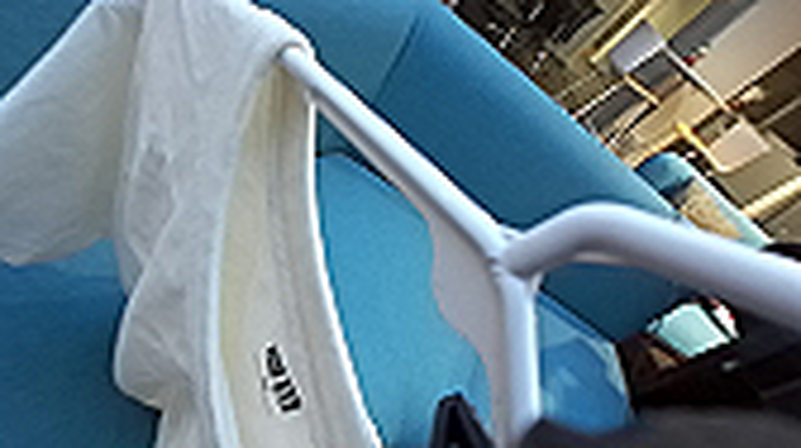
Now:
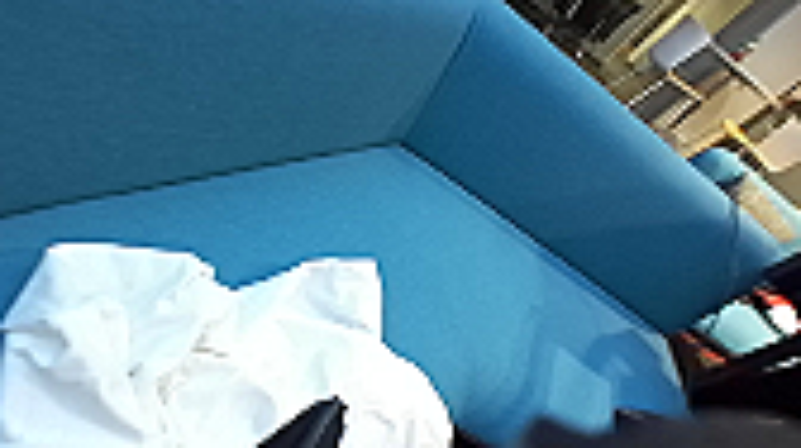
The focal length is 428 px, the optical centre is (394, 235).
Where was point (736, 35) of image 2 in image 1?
[689, 40]
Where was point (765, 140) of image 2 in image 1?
[717, 141]
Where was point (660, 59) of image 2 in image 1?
[617, 63]
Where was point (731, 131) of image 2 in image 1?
[684, 133]
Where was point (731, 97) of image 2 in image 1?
[684, 102]
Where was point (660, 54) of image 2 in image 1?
[617, 58]
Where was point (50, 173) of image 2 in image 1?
out of view
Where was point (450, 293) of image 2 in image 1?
[389, 311]
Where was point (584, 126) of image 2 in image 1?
[529, 135]
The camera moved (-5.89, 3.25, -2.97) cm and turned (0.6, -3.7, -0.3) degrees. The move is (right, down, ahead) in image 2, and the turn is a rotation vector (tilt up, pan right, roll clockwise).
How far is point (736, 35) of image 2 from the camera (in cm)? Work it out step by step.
Same point in image 1: (689, 40)
Lens distortion: small
Without the rotation = (689, 40) rotated by (-0.6, 3.7, 0.3) degrees = (731, 38)
Disparity in x = 731 - 736 = -5 px, too small to triangulate
Depth by eye: about 316.8 cm
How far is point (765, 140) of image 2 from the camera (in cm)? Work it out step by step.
Same point in image 1: (717, 141)
Lens distortion: small
Without the rotation = (717, 141) rotated by (-0.6, 3.7, 0.3) degrees = (762, 143)
Disparity in x = 762 - 765 = -3 px, too small to triangulate
Depth by eye: about 294.6 cm
